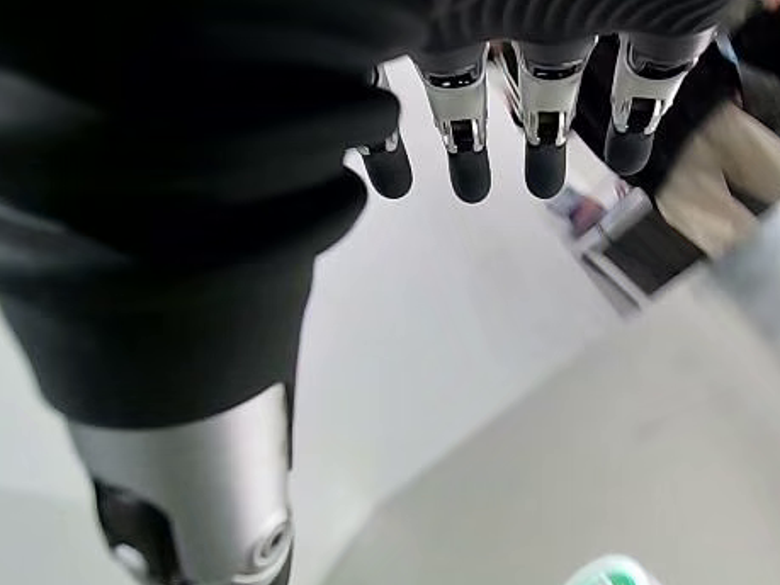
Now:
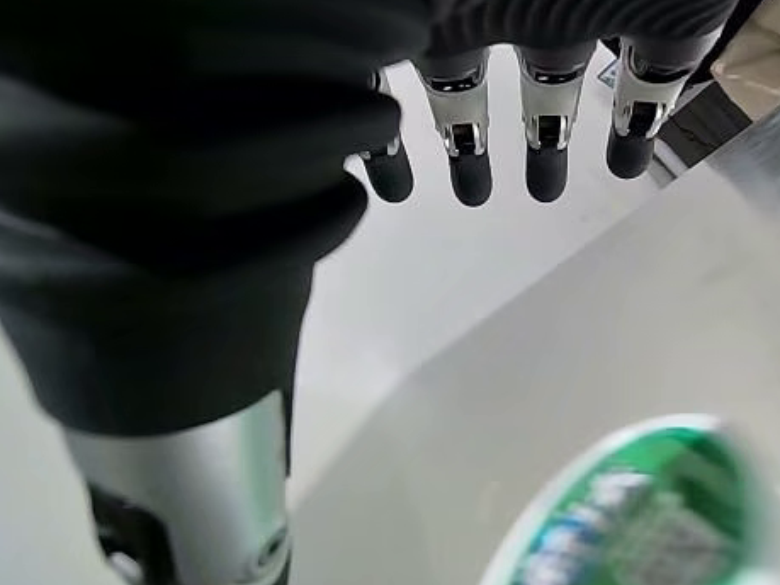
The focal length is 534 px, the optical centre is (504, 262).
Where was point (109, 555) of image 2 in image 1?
on the gripper
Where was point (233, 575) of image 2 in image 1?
on the gripper
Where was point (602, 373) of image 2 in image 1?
[570, 502]
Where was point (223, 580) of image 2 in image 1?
on the gripper
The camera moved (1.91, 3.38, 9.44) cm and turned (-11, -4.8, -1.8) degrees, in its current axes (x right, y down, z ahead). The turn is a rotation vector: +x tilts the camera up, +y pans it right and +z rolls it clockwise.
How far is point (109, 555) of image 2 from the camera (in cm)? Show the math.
Same point in image 1: it moves with the camera, so can't triangulate
Depth by eye ≈ 7.1 cm
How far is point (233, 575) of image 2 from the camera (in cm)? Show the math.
Same point in image 1: it moves with the camera, so can't triangulate
Depth by eye ≈ 7.2 cm
